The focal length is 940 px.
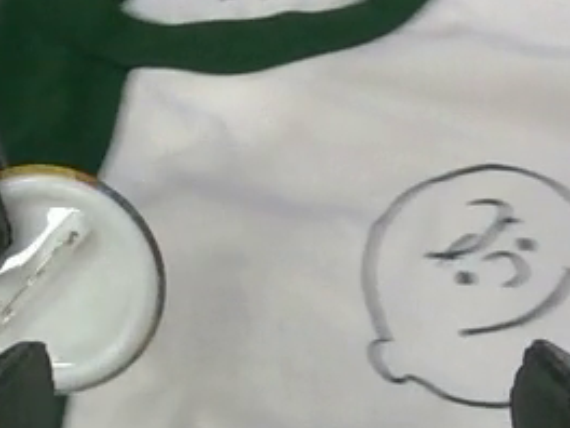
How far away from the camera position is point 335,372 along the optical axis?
309 mm

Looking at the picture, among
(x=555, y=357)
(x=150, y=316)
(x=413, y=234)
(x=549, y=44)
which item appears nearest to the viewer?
(x=555, y=357)

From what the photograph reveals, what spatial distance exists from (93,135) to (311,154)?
0.270 ft

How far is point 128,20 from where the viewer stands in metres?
0.377

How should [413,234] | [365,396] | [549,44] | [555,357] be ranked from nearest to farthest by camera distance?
[555,357], [365,396], [413,234], [549,44]

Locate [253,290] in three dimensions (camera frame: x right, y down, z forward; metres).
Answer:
(-0.011, 0.027, 0.320)

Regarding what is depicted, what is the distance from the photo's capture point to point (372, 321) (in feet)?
1.047

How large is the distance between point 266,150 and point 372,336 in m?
0.082

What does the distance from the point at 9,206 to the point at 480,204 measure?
21.4 centimetres

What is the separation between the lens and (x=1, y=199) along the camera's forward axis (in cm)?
16.6

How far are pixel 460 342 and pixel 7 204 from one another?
193 mm

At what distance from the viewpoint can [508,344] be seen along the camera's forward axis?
0.318 meters

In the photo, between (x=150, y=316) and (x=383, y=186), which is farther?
(x=383, y=186)

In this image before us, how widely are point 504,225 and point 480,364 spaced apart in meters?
0.054

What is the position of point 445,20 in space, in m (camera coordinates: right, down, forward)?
(0.065, -0.077, 0.379)

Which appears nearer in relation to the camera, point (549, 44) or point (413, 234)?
point (413, 234)

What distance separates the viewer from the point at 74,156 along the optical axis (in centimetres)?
34.8

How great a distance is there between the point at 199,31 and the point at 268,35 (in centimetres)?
2.8

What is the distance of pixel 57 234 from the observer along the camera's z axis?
6.53 inches

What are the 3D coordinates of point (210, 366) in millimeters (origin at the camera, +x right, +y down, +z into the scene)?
(-24, 50, 304)

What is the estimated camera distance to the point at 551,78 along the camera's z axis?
0.362m

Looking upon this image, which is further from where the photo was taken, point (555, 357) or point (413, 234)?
point (413, 234)

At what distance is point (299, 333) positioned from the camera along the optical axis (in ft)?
1.029
